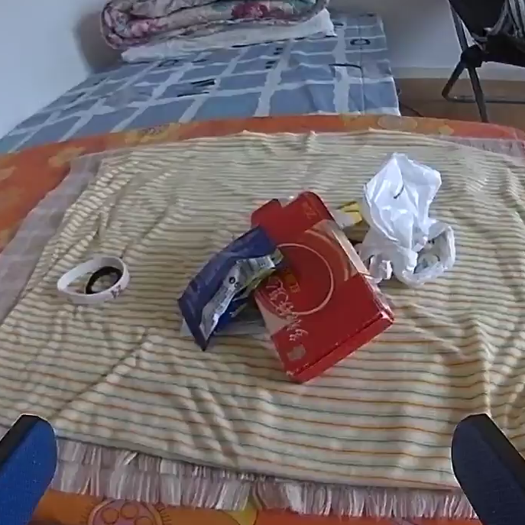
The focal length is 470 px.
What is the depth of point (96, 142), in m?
0.778
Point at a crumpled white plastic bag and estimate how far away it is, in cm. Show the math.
Location: (406, 225)
Endpoints: (405, 284), (412, 159)
Span in pixels = √((412 - 405)² + (284 - 159)²) = 125 px
Actual span ≈ 9.9 cm
Depth = focal length × actual span / span in pixels = 470 × 9.9 / 125 = 37.2 cm
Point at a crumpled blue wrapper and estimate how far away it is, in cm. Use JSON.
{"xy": [218, 294], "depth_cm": 35.2}
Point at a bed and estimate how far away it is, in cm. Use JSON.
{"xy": [239, 73], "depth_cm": 105.2}
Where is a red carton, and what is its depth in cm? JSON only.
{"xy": [326, 300], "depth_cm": 31.6}
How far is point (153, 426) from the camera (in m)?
0.311
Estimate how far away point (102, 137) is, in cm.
79.5
